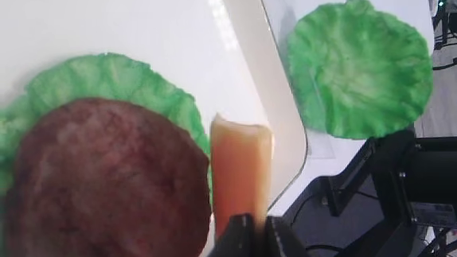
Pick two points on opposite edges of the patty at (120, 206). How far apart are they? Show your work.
True size ≈ 8.7 cm
Edge pixels: (11, 188), (209, 222)
Size in pixels = √((209 − 11)² + (222 − 188)²) = 201 px
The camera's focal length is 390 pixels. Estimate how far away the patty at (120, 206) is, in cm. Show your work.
Distance = focal length × true size ÷ size in pixels = 390 × 8.7 ÷ 201 = 16.9 cm
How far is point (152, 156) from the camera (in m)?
0.17
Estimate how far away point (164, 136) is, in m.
0.18
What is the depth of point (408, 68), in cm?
28.9
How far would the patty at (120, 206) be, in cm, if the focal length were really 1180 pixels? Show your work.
Distance = focal length × true size ÷ size in pixels = 1180 × 8.7 ÷ 201 = 51.1 cm
